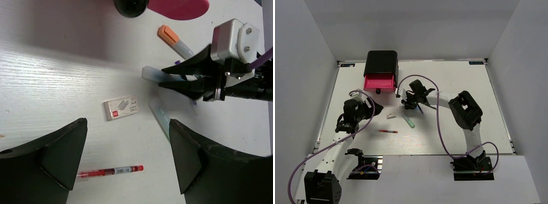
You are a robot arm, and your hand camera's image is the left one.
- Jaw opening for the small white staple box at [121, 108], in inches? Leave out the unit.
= 1.2
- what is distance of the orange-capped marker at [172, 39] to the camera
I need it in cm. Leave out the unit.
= 34.5
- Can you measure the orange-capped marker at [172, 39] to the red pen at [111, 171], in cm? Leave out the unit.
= 28.0
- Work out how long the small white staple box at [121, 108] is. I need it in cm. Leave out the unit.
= 5.6
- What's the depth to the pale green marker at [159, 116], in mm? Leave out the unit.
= 329
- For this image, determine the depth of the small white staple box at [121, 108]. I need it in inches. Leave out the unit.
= 10.6
